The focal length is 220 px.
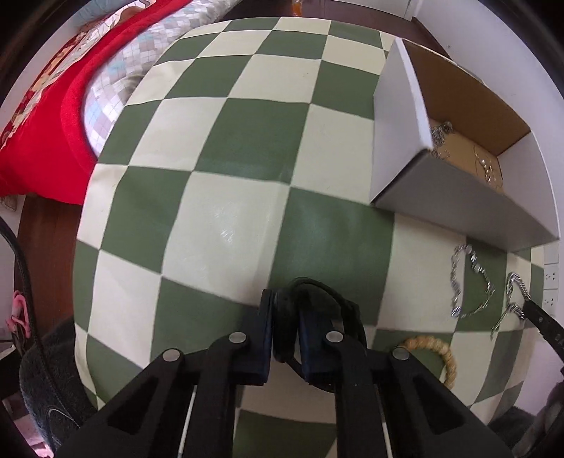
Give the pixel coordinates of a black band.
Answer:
(319, 287)

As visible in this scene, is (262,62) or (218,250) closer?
(218,250)

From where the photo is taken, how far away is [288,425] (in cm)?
11.4

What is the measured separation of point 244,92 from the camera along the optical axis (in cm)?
16.3

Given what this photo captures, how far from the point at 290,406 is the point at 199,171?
183mm

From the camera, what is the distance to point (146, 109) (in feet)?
0.547

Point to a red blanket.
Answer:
(53, 141)

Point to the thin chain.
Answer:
[472,285]

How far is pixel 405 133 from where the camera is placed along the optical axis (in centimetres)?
8.8

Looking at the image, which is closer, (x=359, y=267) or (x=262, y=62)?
(x=359, y=267)

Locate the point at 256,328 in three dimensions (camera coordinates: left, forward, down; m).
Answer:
(0.011, 0.082, 0.036)

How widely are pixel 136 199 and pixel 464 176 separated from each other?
0.222 meters

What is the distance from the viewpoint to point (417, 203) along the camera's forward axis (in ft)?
0.385

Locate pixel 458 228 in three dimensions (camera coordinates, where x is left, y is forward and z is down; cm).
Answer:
(-13.8, 12.9, -0.8)

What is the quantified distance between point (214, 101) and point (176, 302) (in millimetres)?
173

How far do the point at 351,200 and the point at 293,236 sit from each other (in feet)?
0.156

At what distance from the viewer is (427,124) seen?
0.072 meters

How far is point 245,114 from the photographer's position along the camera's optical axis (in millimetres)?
158

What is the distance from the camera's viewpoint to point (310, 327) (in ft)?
0.270

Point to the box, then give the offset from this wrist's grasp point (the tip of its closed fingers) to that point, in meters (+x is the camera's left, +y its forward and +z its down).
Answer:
(441,187), offset (-0.086, -0.039, -0.063)
